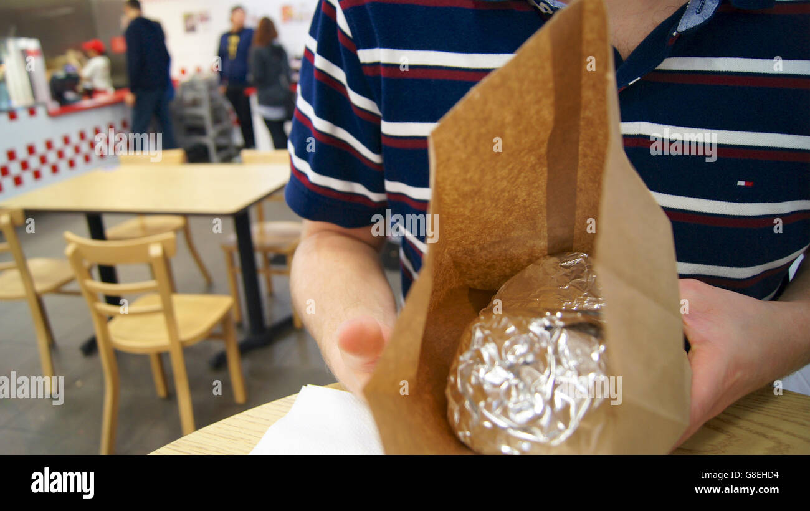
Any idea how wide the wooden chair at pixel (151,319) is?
48 cm
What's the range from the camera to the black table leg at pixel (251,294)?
294 cm
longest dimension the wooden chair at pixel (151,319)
81 cm
